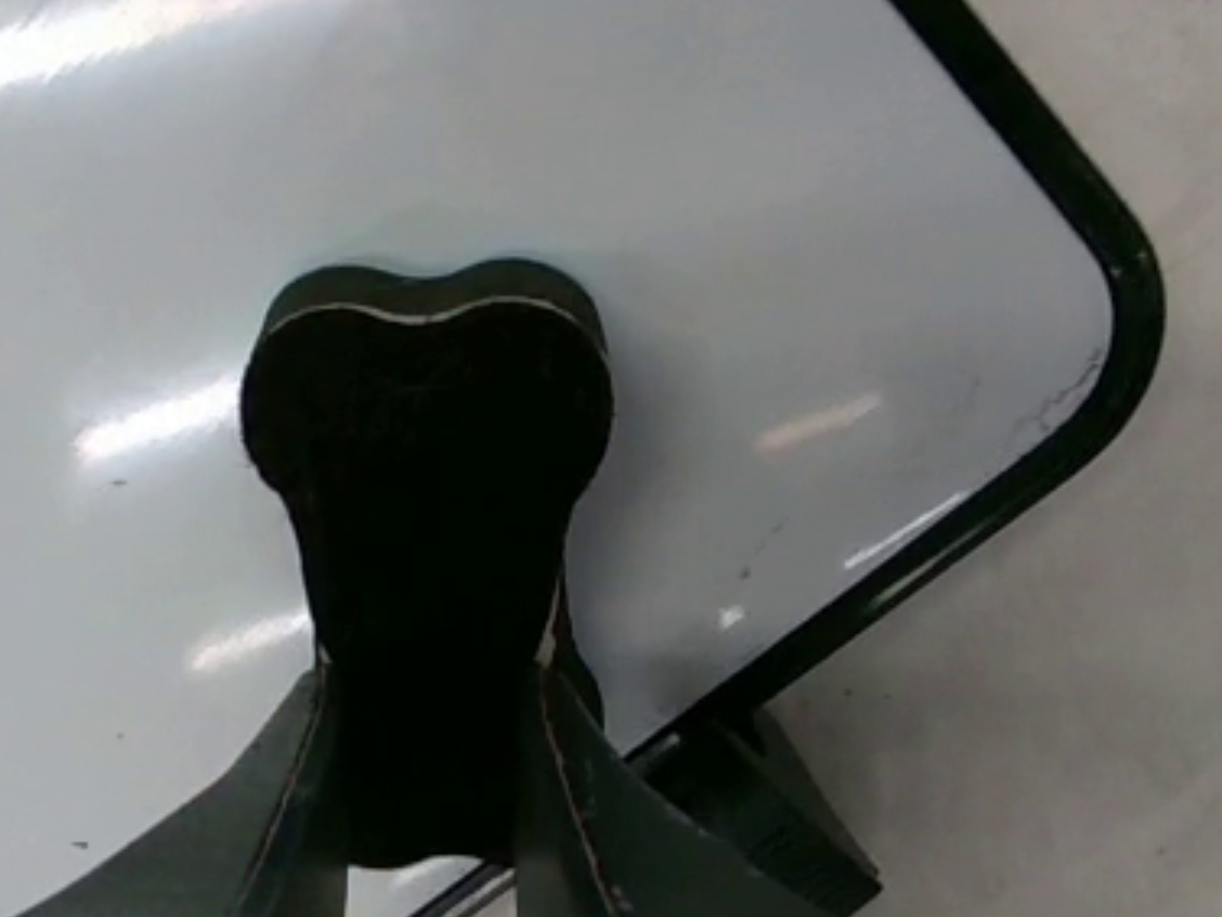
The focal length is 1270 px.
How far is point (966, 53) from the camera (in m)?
0.141
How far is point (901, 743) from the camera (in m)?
0.180
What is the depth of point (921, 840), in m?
0.177
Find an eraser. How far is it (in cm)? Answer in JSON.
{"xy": [427, 512], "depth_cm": 13.4}
